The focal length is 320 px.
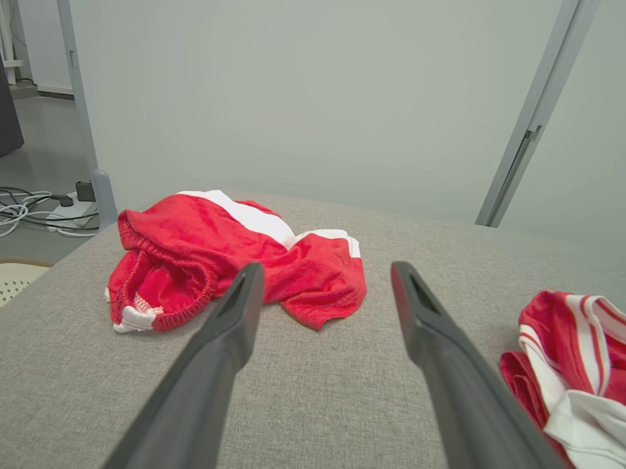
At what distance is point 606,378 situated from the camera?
0.19 meters

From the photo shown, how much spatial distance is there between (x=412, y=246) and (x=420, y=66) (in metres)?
0.45

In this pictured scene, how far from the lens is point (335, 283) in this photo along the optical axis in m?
0.27

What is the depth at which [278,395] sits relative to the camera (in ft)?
0.69

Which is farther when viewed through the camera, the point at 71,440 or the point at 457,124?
the point at 457,124

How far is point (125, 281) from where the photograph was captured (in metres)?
0.25

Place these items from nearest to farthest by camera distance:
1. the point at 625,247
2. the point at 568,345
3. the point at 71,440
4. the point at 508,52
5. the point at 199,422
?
1. the point at 199,422
2. the point at 71,440
3. the point at 568,345
4. the point at 508,52
5. the point at 625,247

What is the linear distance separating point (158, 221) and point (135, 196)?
692 mm

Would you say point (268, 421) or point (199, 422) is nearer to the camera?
point (199, 422)

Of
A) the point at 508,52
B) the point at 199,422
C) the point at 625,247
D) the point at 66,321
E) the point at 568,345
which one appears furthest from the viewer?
the point at 625,247

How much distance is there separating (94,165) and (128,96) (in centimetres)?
22.2

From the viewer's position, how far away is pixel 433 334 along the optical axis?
7.3cm

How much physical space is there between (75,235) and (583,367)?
4.097 ft

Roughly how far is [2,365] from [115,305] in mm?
77

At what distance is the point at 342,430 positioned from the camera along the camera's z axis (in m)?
0.19

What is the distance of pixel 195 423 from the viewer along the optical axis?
6.2 centimetres

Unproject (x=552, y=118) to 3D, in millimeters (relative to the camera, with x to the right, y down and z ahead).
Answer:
(524, -255, 657)

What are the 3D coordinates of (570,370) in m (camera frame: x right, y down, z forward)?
(0.172, 0.092, 0.202)

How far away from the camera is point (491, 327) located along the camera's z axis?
27.0 centimetres

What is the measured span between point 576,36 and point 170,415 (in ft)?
2.86

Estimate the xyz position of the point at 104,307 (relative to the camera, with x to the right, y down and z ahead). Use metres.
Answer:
(-0.167, 0.059, 0.267)

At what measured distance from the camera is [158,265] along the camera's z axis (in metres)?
0.27
